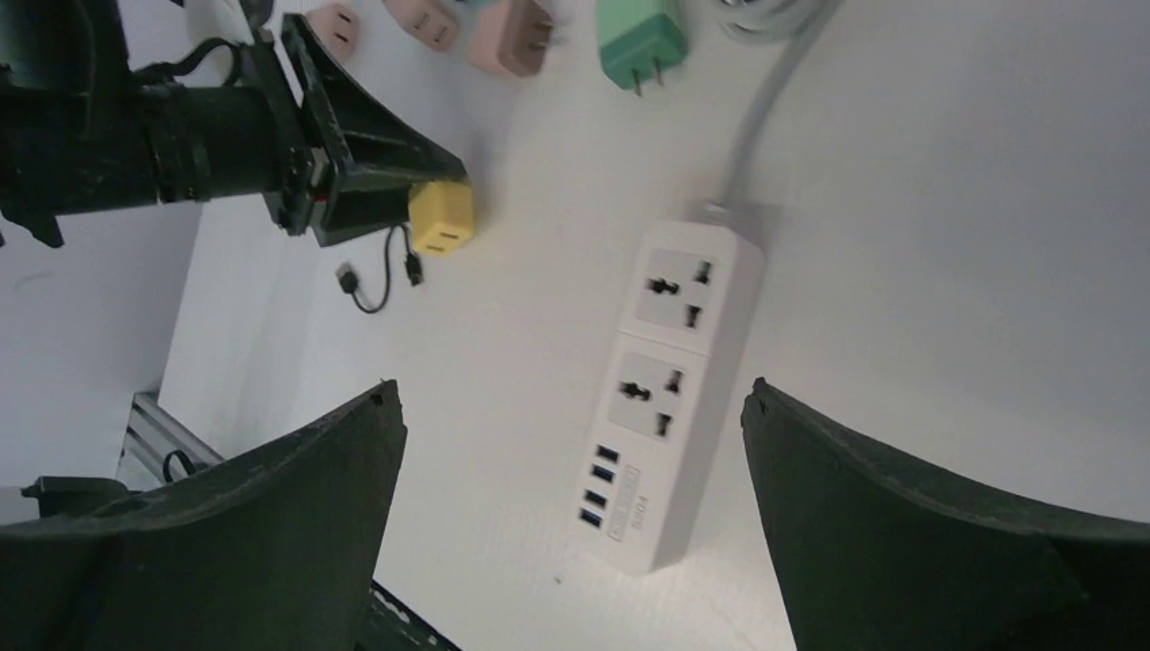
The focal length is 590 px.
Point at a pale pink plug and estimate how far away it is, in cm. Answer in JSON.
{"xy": [421, 26], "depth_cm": 41.1}
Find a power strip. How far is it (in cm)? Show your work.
Pixel: (692, 294)
Endpoints: (618, 569), (712, 225)
Apparent size = √((712 - 618)² + (569 - 225)²) = 357 px
True size ≈ 15.7 cm
Depth = focal length · true size / apparent size = 590 · 15.7 / 357 = 25.9 cm
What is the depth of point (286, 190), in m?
0.315
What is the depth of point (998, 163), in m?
0.222
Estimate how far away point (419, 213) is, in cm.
36.5
